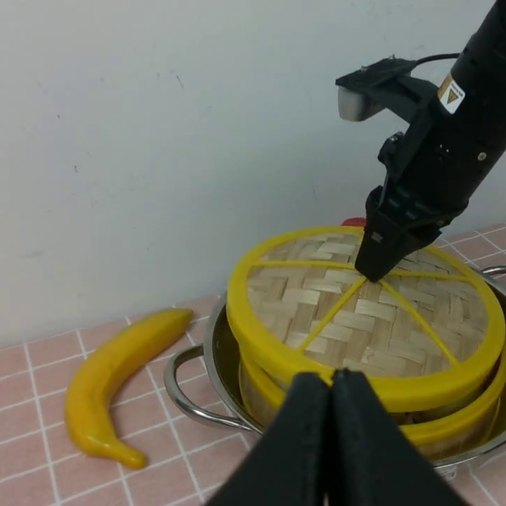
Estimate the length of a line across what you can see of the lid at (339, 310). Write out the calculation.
True span ≈ 20.7 cm
Endpoints: (229, 284), (501, 350)
Span in the image = √((501 - 229)² + (350 - 284)²) = 280 px
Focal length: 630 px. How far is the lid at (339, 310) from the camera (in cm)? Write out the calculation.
Distance from the camera = focal length · true span / span in the image = 630 · 20.7 / 280 = 46.6 cm
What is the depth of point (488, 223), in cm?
79.3
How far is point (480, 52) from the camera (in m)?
0.352
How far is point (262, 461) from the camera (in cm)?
8.4
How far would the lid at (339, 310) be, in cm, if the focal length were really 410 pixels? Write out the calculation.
Distance from the camera = focal length · true span / span in the image = 410 · 20.7 / 280 = 30.3 cm
